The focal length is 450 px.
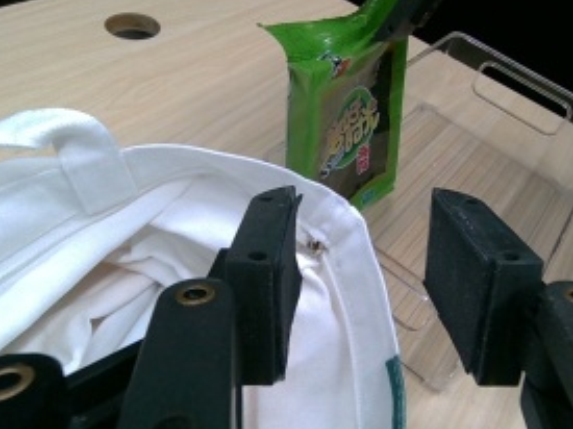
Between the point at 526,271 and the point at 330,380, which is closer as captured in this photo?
the point at 526,271

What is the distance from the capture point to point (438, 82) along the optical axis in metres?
0.474

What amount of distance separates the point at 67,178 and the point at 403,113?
31.6cm

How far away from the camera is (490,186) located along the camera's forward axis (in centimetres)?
37.8

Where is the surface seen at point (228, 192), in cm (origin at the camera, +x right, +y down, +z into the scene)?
(-2.9, -1.1, 23.1)

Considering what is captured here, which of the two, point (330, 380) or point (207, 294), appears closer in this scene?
point (207, 294)

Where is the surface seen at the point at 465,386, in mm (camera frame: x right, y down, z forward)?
(108, 103, 259)

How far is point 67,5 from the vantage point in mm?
458

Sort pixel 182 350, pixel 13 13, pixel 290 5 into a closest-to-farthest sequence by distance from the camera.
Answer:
1. pixel 182 350
2. pixel 13 13
3. pixel 290 5

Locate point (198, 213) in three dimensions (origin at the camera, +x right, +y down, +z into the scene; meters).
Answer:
(-0.043, 0.000, 0.232)

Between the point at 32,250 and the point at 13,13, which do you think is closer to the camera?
the point at 32,250

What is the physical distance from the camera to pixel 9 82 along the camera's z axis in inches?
14.75

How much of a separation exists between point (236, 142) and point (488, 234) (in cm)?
30.0

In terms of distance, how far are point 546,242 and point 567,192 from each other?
7.6 cm

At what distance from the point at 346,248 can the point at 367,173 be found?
112mm

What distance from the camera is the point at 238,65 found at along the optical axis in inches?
17.23

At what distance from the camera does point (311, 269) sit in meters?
0.214

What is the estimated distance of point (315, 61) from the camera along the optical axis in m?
0.209

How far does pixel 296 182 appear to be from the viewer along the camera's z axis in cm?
20.9

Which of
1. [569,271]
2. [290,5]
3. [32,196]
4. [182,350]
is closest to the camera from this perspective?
[182,350]

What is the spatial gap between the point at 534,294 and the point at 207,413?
0.191 ft

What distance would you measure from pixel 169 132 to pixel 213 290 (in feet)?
1.013

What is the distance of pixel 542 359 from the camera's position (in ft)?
0.232
